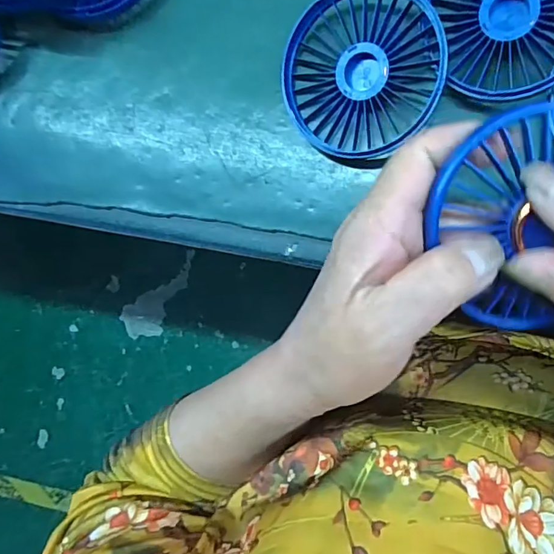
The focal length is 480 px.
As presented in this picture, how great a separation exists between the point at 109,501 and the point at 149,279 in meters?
0.85

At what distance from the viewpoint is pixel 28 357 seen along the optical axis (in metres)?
1.16

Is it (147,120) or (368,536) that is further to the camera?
(147,120)

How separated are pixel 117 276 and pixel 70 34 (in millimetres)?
839

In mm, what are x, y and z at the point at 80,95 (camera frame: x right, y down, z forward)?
(-114, -109, 316)

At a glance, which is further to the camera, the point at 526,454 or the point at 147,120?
the point at 147,120

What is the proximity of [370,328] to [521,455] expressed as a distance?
4.53 inches

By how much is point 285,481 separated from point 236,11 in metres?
0.26

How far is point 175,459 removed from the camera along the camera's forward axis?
0.27m

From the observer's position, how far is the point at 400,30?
9.92 inches

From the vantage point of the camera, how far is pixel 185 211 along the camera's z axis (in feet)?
0.98

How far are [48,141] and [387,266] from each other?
0.25 metres

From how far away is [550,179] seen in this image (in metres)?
0.16

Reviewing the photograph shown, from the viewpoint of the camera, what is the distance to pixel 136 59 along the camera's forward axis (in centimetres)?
30.9

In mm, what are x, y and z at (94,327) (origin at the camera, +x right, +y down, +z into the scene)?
(-387, 114, 1130)

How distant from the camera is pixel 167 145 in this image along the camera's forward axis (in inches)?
11.83

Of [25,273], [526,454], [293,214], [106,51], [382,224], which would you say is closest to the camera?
[382,224]

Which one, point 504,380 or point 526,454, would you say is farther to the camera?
point 504,380

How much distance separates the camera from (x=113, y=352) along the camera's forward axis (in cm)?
110.7

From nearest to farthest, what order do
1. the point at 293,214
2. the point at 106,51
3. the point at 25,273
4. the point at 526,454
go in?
the point at 526,454 < the point at 293,214 < the point at 106,51 < the point at 25,273

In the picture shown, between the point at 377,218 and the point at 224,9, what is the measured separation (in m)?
0.19

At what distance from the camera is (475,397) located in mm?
278

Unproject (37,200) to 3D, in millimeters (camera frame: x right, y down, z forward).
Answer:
(-144, -47, 328)
